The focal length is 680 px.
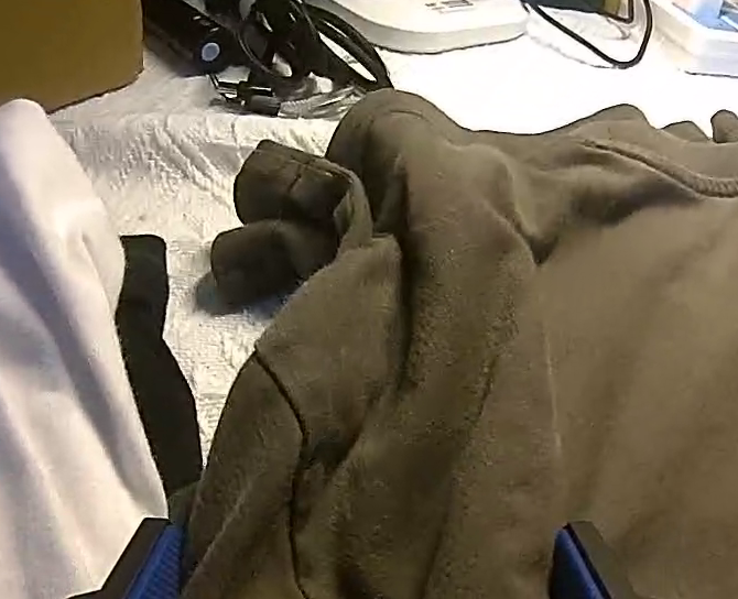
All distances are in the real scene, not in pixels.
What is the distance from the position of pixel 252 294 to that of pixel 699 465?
117 millimetres

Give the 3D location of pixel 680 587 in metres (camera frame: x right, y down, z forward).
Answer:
(0.062, 0.055, 0.114)

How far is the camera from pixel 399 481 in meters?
0.112

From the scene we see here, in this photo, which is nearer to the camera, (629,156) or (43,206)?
(43,206)

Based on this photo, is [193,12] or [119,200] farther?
[193,12]

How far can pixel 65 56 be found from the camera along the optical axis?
8.52 inches

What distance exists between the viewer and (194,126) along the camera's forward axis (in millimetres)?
208

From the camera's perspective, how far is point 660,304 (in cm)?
17.0

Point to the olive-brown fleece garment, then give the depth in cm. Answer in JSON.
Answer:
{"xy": [593, 340], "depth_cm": 15.7}

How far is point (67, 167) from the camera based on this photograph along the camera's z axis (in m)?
0.145

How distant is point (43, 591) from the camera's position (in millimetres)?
100

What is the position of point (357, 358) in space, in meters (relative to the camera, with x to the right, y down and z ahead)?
(-0.002, 0.010, 0.119)

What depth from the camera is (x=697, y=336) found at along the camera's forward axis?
16.4 cm

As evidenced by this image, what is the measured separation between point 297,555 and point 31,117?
4.57 inches

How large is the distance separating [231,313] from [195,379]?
2.3 centimetres

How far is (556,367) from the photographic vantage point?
14.9 cm

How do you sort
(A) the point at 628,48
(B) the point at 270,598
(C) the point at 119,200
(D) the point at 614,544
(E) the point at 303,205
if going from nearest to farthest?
(B) the point at 270,598 < (D) the point at 614,544 < (E) the point at 303,205 < (C) the point at 119,200 < (A) the point at 628,48

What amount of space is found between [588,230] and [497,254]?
5.7 centimetres
